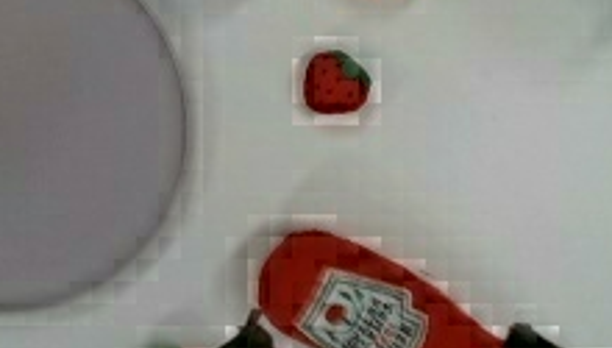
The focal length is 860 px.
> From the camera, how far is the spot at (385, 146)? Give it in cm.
60.4 cm
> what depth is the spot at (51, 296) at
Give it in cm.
55.6 cm
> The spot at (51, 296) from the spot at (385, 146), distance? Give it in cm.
25.0 cm
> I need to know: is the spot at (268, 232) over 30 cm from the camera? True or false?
true
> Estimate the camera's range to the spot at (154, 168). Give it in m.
0.570 m
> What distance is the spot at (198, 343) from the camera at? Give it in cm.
58.2 cm
